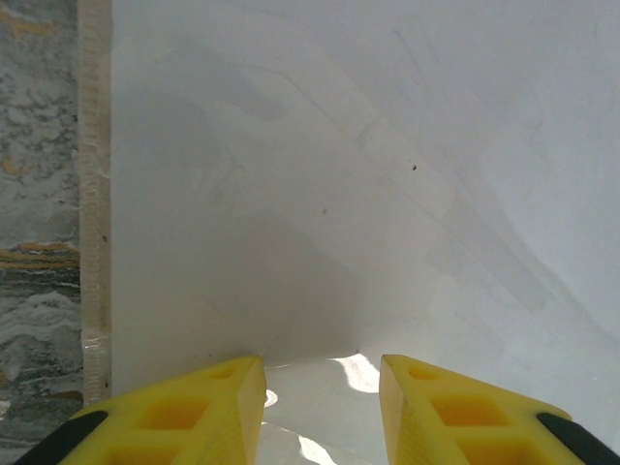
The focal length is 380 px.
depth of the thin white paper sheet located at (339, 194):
9.0 cm
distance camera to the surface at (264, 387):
9.5 cm
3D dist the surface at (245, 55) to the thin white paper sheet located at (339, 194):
3.6 cm
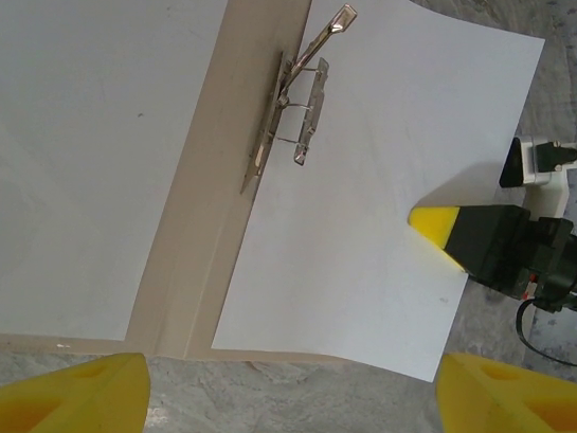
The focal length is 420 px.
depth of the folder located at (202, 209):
24.6 cm
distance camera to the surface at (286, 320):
30.5 cm
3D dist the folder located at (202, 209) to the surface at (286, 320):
11.2 cm
